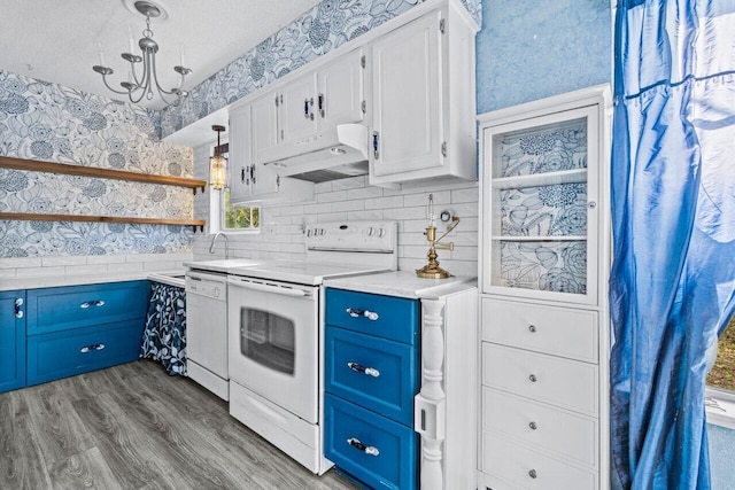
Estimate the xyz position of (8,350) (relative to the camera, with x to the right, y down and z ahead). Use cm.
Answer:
(-276, 81, 281)

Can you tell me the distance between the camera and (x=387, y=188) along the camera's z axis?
2309mm

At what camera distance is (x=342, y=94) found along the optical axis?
2.14m

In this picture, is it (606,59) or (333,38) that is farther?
(333,38)

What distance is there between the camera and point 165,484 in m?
1.75

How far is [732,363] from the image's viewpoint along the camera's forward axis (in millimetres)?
1373

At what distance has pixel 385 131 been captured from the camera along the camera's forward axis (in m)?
1.92

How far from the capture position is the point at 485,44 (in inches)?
74.2

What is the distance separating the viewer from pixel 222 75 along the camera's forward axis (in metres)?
3.25

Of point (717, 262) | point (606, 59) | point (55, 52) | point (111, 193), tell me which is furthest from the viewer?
point (111, 193)

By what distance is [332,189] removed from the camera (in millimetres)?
2703

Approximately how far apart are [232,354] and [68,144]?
2869 millimetres

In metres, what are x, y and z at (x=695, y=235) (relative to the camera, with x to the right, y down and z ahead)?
(1.11, -0.03, 1.24)

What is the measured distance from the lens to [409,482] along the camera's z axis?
1.50 m

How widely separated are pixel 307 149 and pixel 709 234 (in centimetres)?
195

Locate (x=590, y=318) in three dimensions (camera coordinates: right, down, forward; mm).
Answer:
(834, 274, 1366)

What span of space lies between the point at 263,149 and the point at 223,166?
0.85 metres

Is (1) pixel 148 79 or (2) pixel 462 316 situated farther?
(1) pixel 148 79

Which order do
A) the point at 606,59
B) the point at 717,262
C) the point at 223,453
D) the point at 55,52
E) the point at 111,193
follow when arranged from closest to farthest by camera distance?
the point at 717,262, the point at 606,59, the point at 223,453, the point at 55,52, the point at 111,193

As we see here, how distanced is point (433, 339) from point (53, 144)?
159 inches

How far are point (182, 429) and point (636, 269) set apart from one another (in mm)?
2522

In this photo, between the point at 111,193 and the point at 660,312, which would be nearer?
the point at 660,312

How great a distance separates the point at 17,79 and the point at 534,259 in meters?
4.51
